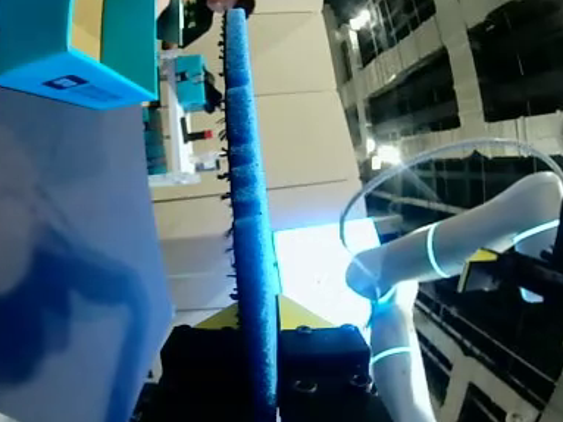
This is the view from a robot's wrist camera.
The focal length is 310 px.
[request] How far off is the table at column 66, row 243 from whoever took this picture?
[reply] 0.43 meters
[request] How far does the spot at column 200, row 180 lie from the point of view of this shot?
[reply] 2.19 meters
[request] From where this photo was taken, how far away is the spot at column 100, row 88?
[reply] 0.40 meters
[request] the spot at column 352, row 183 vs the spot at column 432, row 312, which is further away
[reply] the spot at column 432, row 312
